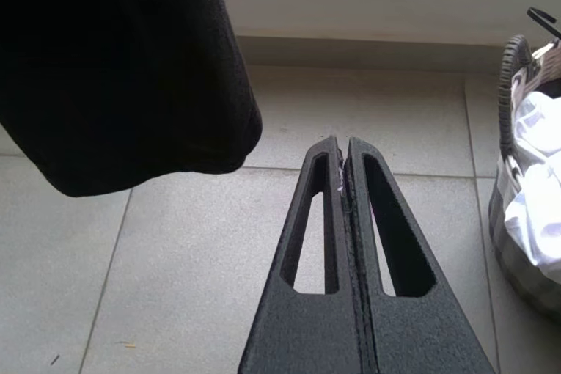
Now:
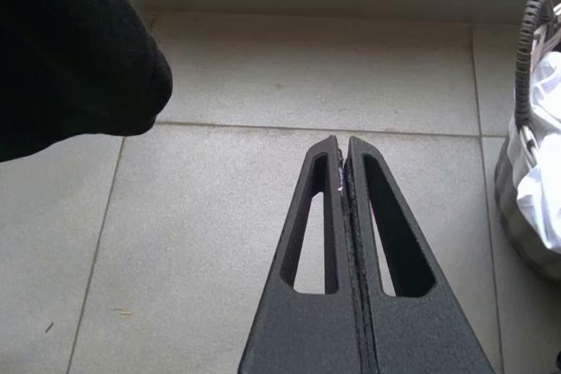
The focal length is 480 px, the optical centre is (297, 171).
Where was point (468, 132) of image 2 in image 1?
[462, 173]
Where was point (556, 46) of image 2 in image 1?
[537, 87]
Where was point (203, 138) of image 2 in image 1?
[210, 178]
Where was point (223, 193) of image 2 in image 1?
[228, 230]
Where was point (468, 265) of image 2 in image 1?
[466, 300]
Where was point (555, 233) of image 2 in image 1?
[539, 250]
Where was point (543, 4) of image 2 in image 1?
[520, 48]
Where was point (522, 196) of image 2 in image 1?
[509, 218]
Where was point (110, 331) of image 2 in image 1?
[114, 364]
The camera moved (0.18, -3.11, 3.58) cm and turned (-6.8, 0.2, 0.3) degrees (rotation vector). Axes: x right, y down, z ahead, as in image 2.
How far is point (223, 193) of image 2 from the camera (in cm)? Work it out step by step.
Match in image 1: (228, 230)
Lens distortion: small
With the camera's turn undone = (228, 230) rotated by (6.8, -0.2, -0.3) degrees = (227, 173)
Shift in y = 173 - 193 = -20 px
Pixels from centre = 173 - 171 = 2 px
Depth = (focal length * move down - pixels from centre * move ahead) / shift = (480 * (-3.11) - 2 * 3.58) / (-20) = (-1492.8 - 7.16) / (-20) = -1499.96 / (-20) = 75.0 cm
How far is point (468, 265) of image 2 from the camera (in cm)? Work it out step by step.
Match in image 1: (466, 300)
Lens distortion: small
With the camera's turn undone = (466, 300) rotated by (6.8, -0.2, -0.3) degrees = (461, 240)
Shift in y = 240 - 265 = -25 px
Pixels from centre = 240 - 171 = 69 px
Depth = (focal length * move down - pixels from centre * move ahead) / shift = (480 * (-3.11) - 69 * 3.58) / (-25) = (-1492.8 - 247.02) / (-25) = -1739.82 / (-25) = 69.6 cm
